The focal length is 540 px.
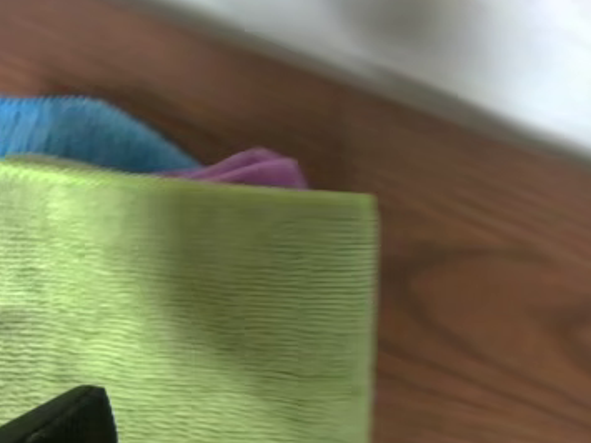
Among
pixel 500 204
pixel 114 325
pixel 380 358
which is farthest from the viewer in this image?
pixel 500 204

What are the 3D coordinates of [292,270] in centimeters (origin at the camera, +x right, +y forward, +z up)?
(-0.1, 18.5, -1.7)

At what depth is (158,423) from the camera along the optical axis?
0.18 m

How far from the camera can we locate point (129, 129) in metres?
0.25

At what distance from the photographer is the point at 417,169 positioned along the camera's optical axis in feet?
1.03

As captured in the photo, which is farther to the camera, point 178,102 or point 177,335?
point 178,102

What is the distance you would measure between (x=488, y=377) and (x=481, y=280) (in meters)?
0.06

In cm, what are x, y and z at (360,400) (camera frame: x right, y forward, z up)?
(2.3, 19.0, -6.4)

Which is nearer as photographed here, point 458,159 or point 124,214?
point 124,214

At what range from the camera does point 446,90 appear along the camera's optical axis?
0.35 metres

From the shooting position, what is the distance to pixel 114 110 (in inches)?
9.71

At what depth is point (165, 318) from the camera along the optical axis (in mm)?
180

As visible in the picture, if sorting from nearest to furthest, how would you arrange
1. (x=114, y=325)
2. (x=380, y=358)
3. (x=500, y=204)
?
(x=114, y=325) → (x=380, y=358) → (x=500, y=204)

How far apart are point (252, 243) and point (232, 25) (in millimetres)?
194

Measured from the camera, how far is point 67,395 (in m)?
0.09

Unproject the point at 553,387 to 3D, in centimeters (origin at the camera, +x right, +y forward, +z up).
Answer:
(15.3, 30.4, -9.9)

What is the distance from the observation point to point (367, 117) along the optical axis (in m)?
0.32

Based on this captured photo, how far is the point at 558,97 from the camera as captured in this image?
331mm

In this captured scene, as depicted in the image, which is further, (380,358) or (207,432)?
(380,358)

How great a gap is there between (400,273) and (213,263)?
148 millimetres

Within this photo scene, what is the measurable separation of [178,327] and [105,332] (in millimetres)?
22

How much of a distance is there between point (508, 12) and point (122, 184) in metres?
0.22

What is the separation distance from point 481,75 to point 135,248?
251 mm
